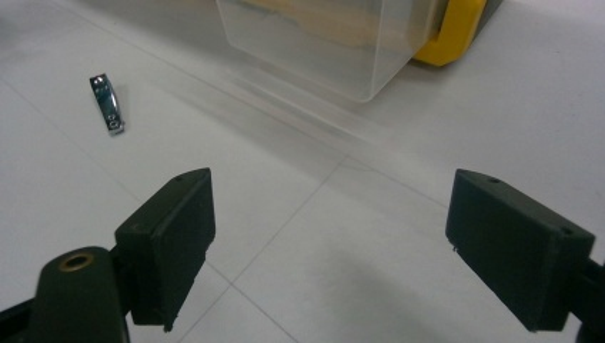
Determine whether the point at 129,203 or the point at 434,60 is closer to the camera. Tell me briefly.
Answer: Should be the point at 129,203.
Determine whether the point at 300,253 or the point at 508,132 is closer to the camera. Tell me briefly.
Answer: Should be the point at 300,253.
Determine whether the point at 241,140 or the point at 378,226 is closer to the camera. Tell me briefly.
Answer: Should be the point at 378,226.
How far from the point at 434,60 is the point at 80,209? Answer in a sentence.
Answer: I get 240 millimeters.
Need depth of the point at 80,209 from the camera. Tell me briefly.
Answer: 171 millimeters from the camera.
what's the real distance the point at 378,226 to the point at 300,253
Tell me briefly.
Answer: Just about 42 millimeters.
